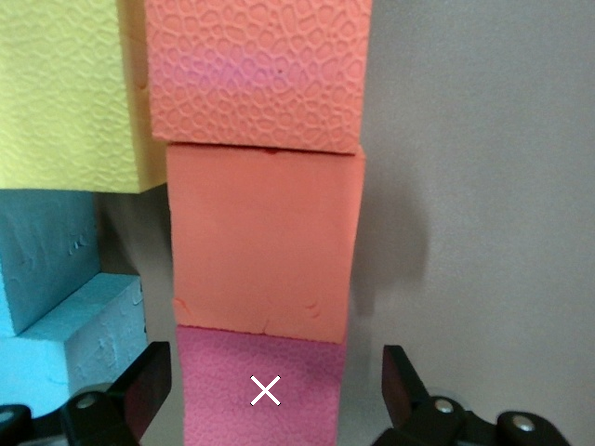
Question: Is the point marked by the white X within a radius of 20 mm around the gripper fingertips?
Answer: nope

